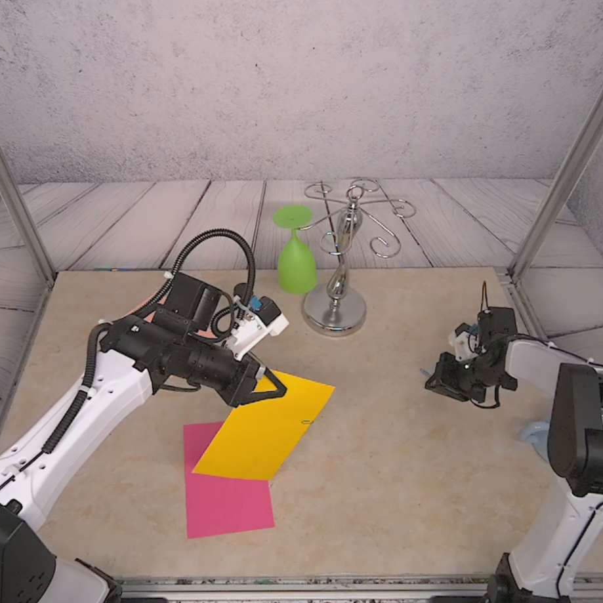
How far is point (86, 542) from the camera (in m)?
0.834
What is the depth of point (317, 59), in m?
0.890
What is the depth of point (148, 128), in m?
0.991
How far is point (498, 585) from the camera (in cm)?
66.9
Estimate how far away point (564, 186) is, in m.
1.057
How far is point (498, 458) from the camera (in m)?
0.923
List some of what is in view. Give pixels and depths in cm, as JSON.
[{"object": "green plastic wine glass", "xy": [296, 275], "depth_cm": 101.6}, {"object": "silver metal hanger stand", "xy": [362, 199], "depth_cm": 92.5}]
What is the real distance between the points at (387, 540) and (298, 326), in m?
0.478
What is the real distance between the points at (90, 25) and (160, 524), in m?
0.862
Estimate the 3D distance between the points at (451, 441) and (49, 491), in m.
0.756
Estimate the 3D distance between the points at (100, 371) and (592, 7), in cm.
97.2
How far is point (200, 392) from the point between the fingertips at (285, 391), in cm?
12.8
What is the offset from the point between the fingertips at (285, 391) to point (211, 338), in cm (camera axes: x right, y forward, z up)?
-10.1, -5.9, 8.1
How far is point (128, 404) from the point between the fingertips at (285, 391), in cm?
26.8
